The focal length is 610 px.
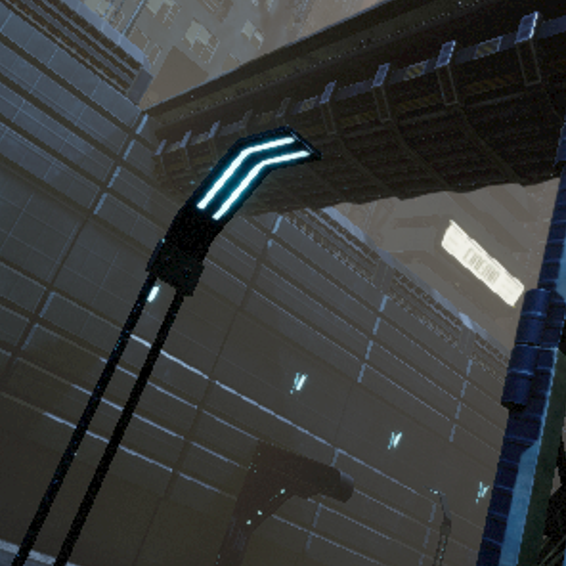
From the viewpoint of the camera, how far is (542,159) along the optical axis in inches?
424

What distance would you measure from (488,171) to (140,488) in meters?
12.7

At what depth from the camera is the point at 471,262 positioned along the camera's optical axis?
48631mm

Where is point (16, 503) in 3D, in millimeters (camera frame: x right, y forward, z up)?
(-6866, 15682, -5572)

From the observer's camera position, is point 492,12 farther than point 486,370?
No

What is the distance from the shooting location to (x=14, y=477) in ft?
51.2

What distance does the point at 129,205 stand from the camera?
1751 centimetres

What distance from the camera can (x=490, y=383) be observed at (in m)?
29.3

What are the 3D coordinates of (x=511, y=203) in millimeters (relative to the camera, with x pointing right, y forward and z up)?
(18701, 54367, 7047)

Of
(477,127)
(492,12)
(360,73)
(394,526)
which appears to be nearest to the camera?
(492,12)

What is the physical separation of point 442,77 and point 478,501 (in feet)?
75.7

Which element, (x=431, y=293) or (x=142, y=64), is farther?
(x=431, y=293)

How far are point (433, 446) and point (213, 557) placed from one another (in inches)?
429

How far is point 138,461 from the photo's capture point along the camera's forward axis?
17.8 meters

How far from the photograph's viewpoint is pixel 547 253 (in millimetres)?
7508

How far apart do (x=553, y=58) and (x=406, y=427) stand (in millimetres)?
18847

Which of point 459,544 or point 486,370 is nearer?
point 459,544

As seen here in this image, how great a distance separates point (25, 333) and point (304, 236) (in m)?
10.2

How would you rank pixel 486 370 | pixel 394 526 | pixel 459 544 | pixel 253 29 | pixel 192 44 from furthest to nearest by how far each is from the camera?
1. pixel 253 29
2. pixel 192 44
3. pixel 486 370
4. pixel 459 544
5. pixel 394 526

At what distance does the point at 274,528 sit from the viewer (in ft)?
69.4

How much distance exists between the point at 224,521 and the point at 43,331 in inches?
331

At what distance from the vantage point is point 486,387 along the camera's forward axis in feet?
95.5

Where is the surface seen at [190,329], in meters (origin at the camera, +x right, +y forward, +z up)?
(-2.95, 19.07, -1.37)
